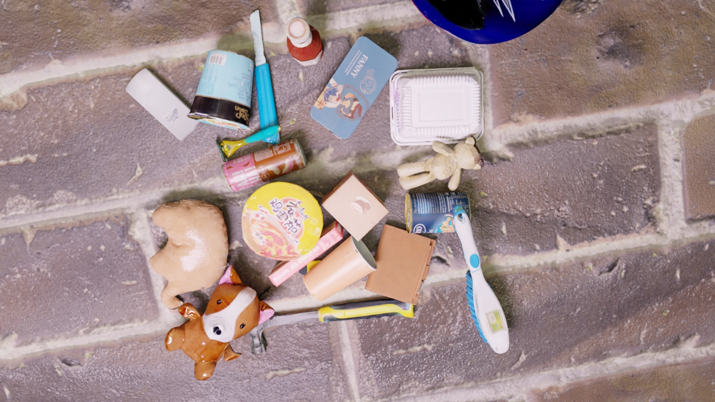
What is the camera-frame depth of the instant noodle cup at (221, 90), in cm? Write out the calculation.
Opposite edges: (234, 52), (216, 125)
Real size across the line of sight ~ 13.1 cm
Size in the image = sqrt((234 - 216)**2 + (125 - 52)**2) = 75 px
Focal length ~ 510 px
Distance from the camera = focal length * real size / size in the image = 510 * 13.1 / 75 = 89.1 cm
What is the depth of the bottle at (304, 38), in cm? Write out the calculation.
Opposite edges: (302, 18), (302, 65)
Real size across the line of sight ~ 7.6 cm
Size in the image = 65 - 18 = 47 px
Distance from the camera = focal length * real size / size in the image = 510 * 7.6 / 47 = 82.5 cm
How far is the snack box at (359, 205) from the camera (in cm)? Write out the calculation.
Opposite edges: (335, 186), (374, 226)
Real size across the line of sight ~ 10.1 cm
Size in the image = sqrt((374 - 335)**2 + (226 - 186)**2) = 56 px
Distance from the camera = focal length * real size / size in the image = 510 * 10.1 / 56 = 92.0 cm
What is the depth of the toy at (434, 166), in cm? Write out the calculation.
Opposite edges: (397, 172), (483, 160)
Real size across the line of sight ~ 15.8 cm
Size in the image = sqrt((483 - 397)**2 + (172 - 160)**2) = 87 px
Distance from the camera = focal length * real size / size in the image = 510 * 15.8 / 87 = 92.6 cm
